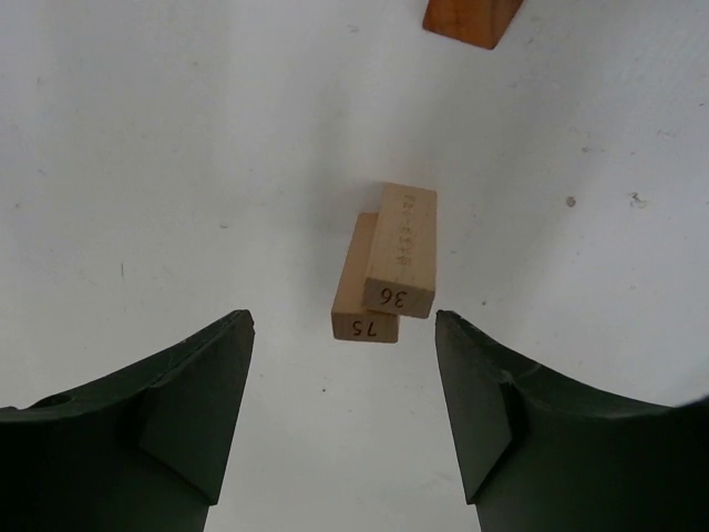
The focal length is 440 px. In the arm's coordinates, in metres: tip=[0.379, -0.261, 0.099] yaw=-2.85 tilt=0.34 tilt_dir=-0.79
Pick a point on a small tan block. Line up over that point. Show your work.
Small tan block: pixel (400, 285)
Where the gripper would land: (350, 287)
Gap right in the picture ≈ 0.020 m
Gap up in the picture ≈ 0.011 m
Picture right, in the arm's axes = (cos(yaw), sin(yaw)) = (cos(-2.85), sin(-2.85)) = (-0.958, -0.287)
Picture up, in the arm's axes = (-sin(yaw), cos(yaw)) = (0.287, -0.958)
Move = gap right × picture right + gap up × picture up = 0.020 × (-0.958, -0.287) + 0.011 × (0.287, -0.958) = (-0.016, -0.016) m
Goal = tip + move = (0.379, -0.261) + (-0.016, -0.016) = (0.363, -0.277) m
Distance to move = √((-0.016)² + (-0.016)²) = 0.023 m
Lined up before the move (within 0.02 m)? 0.023 ≥ 0.02, so no
